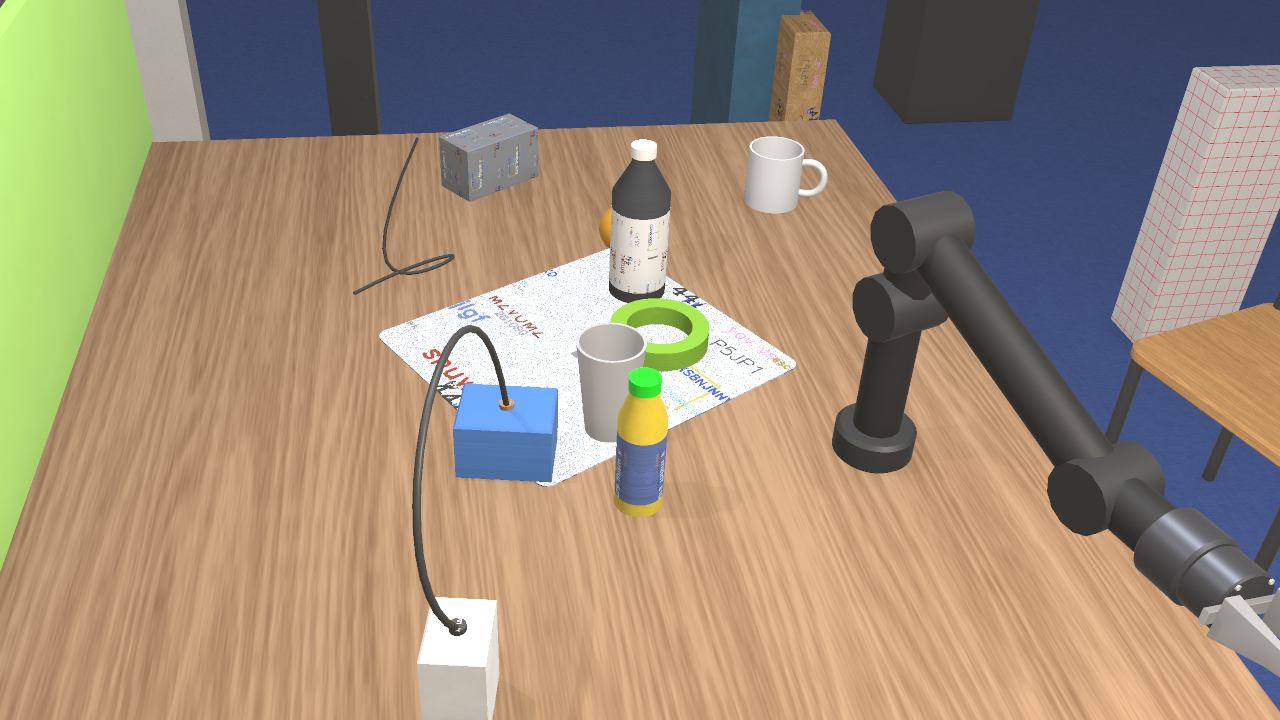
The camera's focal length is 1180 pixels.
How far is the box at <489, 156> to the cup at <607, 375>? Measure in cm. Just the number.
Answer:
57.5
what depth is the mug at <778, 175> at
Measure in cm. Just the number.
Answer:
161.4
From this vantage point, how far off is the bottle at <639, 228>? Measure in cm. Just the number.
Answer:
137.7
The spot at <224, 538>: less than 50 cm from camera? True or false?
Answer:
False
